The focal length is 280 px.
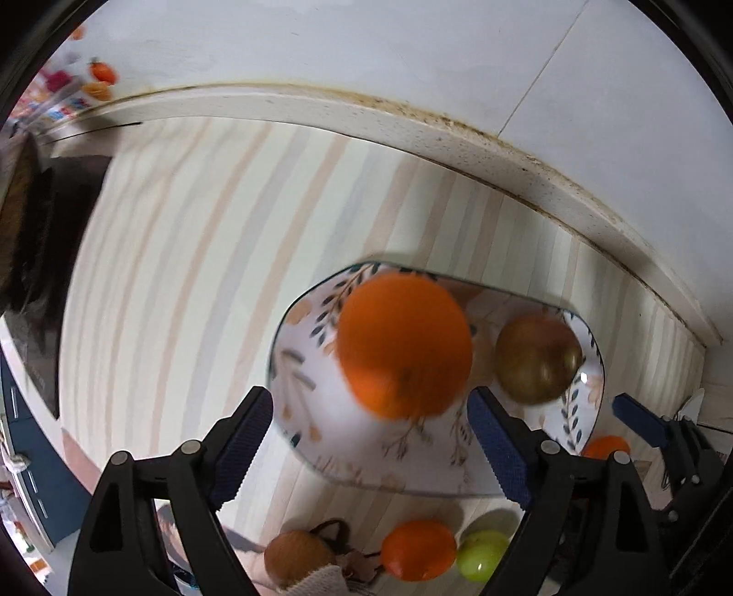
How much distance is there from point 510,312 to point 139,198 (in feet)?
1.222

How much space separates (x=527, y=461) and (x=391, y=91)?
22.9 centimetres

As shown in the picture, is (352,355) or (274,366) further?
(274,366)

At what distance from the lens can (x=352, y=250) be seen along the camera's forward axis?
0.685ft

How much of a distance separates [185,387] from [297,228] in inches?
6.59

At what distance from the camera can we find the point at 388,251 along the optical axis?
0.685ft

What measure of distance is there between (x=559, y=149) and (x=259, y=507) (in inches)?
15.08

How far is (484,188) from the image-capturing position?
0.211 metres

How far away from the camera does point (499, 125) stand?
155mm

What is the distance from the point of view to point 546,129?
134 millimetres

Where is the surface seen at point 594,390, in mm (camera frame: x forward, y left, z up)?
(178, -196, -69)

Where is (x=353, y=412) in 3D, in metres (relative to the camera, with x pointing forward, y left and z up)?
(0.194, 0.011, -0.074)

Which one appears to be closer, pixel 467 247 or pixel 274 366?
pixel 274 366

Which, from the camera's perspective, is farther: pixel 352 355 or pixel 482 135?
pixel 482 135

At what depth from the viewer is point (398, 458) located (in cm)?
18.8

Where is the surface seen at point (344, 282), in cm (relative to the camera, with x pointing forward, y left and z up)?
(18.2, 1.6, 1.9)

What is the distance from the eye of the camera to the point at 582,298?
20.7cm

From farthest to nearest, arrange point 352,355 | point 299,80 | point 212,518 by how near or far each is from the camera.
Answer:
1. point 299,80
2. point 352,355
3. point 212,518

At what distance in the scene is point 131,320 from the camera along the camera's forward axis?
204mm

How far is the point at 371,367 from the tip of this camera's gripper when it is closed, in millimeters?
8

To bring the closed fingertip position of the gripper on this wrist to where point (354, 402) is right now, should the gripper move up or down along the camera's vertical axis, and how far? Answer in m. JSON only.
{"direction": "down", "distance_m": 0.031}

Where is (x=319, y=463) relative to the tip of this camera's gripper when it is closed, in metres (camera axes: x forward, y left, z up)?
(0.043, 0.034, -0.071)

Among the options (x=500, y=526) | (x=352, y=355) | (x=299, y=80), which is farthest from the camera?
(x=500, y=526)

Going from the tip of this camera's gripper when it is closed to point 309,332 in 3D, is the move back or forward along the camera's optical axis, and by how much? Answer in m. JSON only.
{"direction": "forward", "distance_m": 0.058}

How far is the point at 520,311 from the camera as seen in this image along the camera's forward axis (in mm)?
183

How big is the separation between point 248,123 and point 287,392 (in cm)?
25.1

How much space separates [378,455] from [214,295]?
0.590 feet
